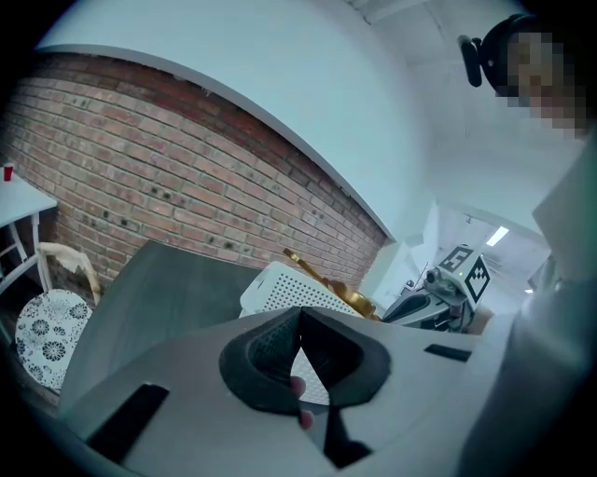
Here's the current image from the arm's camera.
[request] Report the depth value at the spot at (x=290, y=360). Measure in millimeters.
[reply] 83 mm
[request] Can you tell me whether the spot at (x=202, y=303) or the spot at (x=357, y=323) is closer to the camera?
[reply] the spot at (x=357, y=323)
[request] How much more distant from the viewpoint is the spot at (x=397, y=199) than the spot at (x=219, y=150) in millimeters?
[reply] 609 mm
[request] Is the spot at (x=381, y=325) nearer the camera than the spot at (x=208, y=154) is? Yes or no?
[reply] yes
